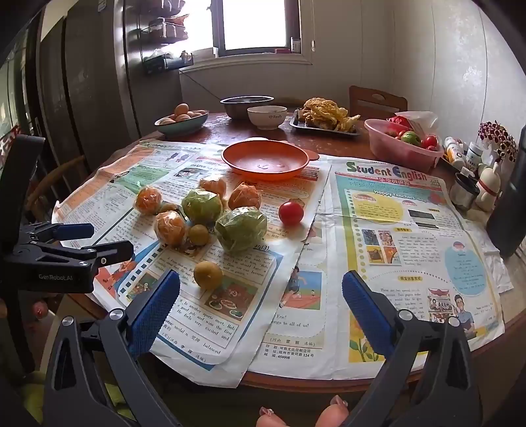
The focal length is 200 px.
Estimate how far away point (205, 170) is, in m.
0.35
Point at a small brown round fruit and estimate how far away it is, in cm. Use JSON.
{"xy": [207, 273], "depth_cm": 16.6}
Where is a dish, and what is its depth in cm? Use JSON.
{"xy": [293, 120], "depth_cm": 55.0}
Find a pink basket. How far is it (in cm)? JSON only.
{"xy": [391, 150], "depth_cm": 33.3}
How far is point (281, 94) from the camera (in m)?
1.19
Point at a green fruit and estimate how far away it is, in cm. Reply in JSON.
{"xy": [410, 137], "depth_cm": 30.6}
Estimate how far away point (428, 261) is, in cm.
17.9
